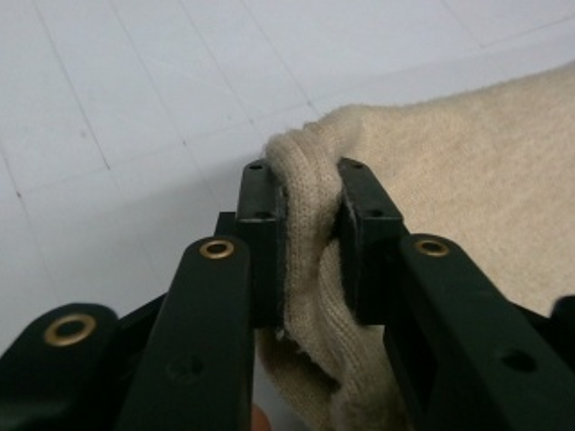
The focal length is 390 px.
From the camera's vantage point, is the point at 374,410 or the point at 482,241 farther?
the point at 482,241

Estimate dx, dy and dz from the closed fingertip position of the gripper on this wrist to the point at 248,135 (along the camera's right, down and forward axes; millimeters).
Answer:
(-20, -30, 59)

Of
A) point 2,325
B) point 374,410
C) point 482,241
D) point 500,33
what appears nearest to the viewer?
point 374,410

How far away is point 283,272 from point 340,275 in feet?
0.045

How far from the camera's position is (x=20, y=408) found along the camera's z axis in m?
0.047

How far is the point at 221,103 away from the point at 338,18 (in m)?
0.091

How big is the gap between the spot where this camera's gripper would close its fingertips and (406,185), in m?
0.046

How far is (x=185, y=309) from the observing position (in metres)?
0.062

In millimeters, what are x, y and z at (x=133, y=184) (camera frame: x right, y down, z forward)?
(-58, -12, 147)

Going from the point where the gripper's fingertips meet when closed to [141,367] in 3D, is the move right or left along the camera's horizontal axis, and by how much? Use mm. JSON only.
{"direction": "left", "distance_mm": 23}

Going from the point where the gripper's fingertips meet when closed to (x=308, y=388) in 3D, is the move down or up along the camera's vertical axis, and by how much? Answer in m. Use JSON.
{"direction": "down", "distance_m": 0.044}

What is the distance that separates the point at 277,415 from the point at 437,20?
0.751 ft

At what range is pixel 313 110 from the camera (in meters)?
0.181

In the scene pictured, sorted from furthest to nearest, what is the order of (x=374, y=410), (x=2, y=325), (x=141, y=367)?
(x=2, y=325), (x=374, y=410), (x=141, y=367)

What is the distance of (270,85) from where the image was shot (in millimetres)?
182

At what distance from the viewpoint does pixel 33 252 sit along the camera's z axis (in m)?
0.128

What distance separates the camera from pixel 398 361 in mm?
78

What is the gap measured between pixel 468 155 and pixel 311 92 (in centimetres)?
7.7

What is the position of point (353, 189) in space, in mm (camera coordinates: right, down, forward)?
(15, -6, 92)

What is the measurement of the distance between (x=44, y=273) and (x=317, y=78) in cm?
14.3

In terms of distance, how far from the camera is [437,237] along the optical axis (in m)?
0.080

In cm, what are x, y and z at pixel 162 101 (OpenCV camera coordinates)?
(-5.3, -4.9, 16.5)

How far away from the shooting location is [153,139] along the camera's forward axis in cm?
15.6

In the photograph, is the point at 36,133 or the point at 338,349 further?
the point at 36,133

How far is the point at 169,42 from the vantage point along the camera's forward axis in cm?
17.9

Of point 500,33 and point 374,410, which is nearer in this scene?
point 374,410

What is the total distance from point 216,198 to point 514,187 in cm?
11.6
